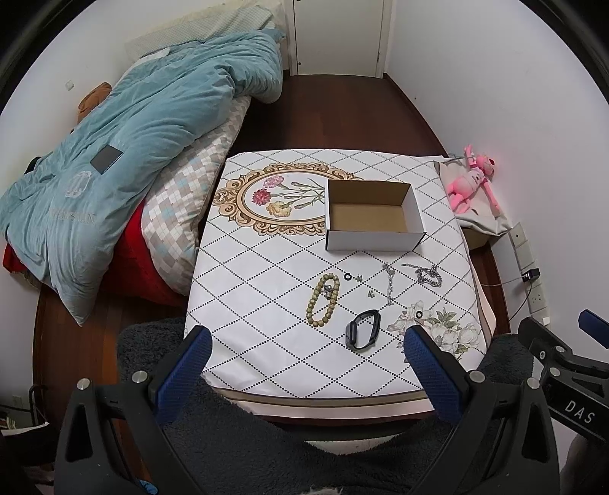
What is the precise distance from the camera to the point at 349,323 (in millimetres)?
380

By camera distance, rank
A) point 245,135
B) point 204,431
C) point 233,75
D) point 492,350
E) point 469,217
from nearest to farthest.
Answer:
1. point 204,431
2. point 492,350
3. point 233,75
4. point 469,217
5. point 245,135

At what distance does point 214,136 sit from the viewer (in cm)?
60.2

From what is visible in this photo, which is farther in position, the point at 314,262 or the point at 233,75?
the point at 233,75

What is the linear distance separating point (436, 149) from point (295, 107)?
1024mm

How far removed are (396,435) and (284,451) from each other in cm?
19.2

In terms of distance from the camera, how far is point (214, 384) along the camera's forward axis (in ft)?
1.10

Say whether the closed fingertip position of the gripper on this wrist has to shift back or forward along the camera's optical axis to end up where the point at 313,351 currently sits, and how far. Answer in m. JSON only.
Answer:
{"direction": "forward", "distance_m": 0.231}

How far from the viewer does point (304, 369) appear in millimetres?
349

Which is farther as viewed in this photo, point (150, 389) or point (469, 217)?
point (469, 217)

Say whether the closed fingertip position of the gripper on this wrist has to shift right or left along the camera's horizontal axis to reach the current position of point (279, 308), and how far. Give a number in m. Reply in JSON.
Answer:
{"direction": "left", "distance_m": 0.047}

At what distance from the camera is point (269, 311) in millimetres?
393

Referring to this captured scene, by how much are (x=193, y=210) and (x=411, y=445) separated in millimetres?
642

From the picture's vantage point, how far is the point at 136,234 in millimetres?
425

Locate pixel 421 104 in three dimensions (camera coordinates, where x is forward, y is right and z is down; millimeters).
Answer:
(1262, 822, -1115)

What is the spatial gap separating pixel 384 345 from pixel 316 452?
0.21 meters

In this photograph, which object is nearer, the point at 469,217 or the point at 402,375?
the point at 402,375

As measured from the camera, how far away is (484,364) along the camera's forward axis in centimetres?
30.9

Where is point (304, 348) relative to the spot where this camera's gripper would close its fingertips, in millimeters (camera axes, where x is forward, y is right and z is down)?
(233, -4, 112)

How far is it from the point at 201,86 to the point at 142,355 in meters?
0.70

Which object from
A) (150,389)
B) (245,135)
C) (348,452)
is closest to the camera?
(150,389)

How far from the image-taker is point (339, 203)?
485mm

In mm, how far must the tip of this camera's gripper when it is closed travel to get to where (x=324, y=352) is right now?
260

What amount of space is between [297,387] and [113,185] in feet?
1.81

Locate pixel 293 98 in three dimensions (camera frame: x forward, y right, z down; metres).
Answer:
(1.527, -0.108, -1.261)

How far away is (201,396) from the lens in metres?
0.29

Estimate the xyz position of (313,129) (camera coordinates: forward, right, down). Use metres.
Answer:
(1.318, 0.044, -0.820)
